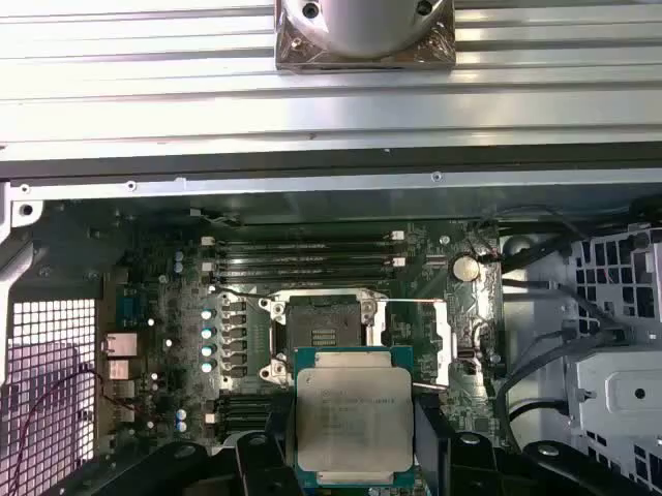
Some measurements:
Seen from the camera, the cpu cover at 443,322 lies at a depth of 0.279 metres.
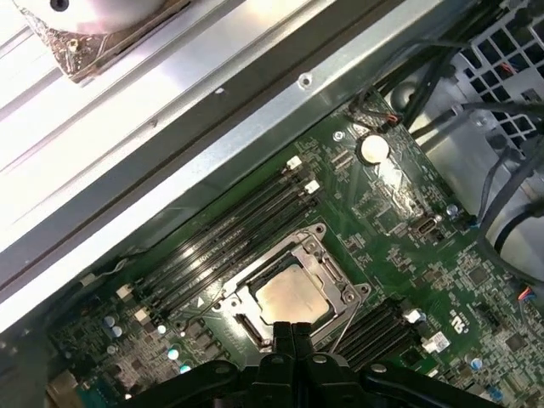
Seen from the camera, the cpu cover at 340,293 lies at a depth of 0.243 metres.
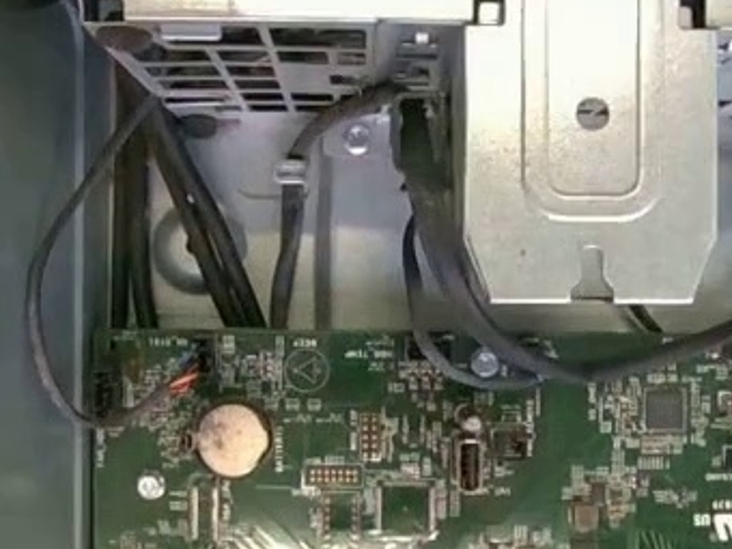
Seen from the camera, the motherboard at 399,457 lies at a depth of 0.241 metres.
